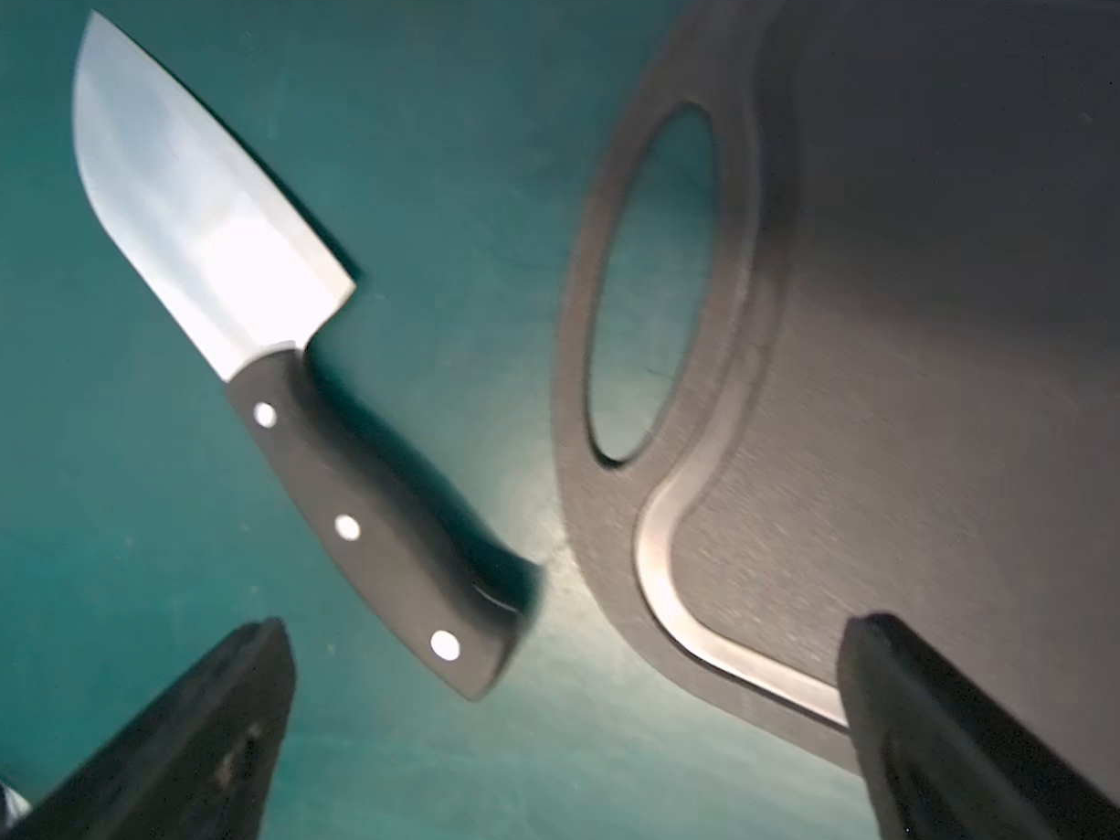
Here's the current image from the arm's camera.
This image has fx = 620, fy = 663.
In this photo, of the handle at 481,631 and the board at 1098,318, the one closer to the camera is the board.
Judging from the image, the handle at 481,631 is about 5 in long.
